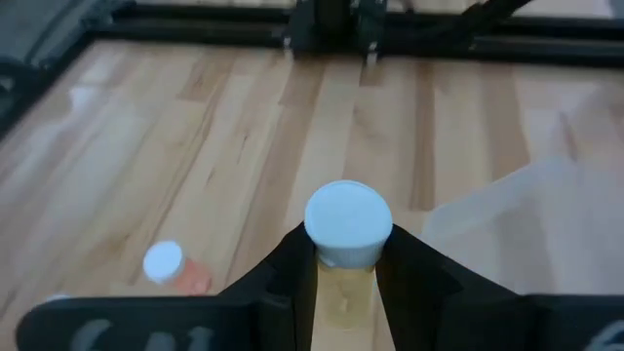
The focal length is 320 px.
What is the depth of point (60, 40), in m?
0.441
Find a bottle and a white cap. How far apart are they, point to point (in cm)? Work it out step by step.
Bottle: at (170, 268), depth ~ 20.5 cm
White cap: at (347, 222), depth ~ 9.0 cm
Offset in the image plane ~ 11.4 cm
Depth offset = 20.5 - 9.0 = 11.5 cm
Straight-line distance = sqrt(offset in the image plane**2 + depth offset**2) = sqrt(11.4**2 + 11.5**2) = 16.2 cm
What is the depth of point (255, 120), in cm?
35.7
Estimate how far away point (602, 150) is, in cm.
30.2
